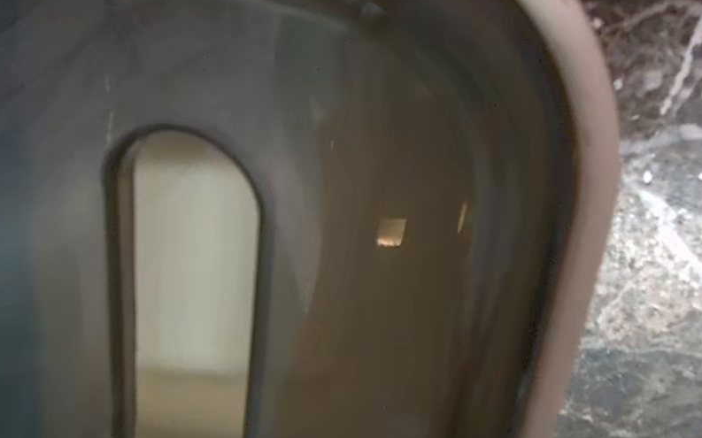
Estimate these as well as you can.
[request] How far does pixel [654, 280] lie from the point of view of this shot, in centimetres? Number only.
[reply] 14.2
[request] Depth of pixel [698, 333] from the viewer, in centimetres? Number only.
[reply] 14.5
[request] From this vantage point, how far off is pixel [573, 380], in centimetres? Number only.
[reply] 16.0
[request] What's the camera depth reading for pixel [637, 348], in centimetres? Number only.
[reply] 15.1
[request] For this image, determine the depth of pixel [643, 104]. Give it in centimetres. Number only.
[reply] 12.7
[request] How far does pixel [690, 123] lie from the point of view of this shot, in centimetres? Number only.
[reply] 12.5
